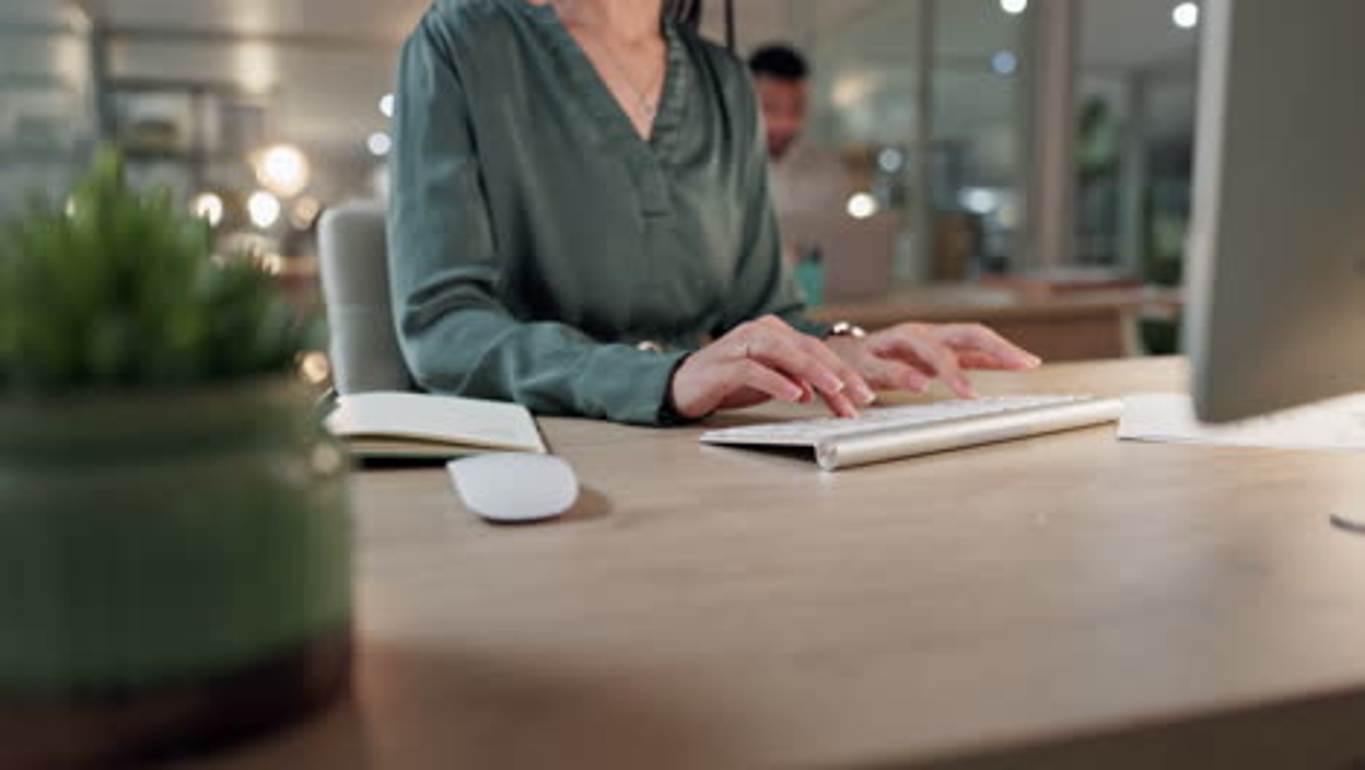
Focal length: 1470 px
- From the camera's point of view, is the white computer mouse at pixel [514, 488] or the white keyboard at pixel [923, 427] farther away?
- the white keyboard
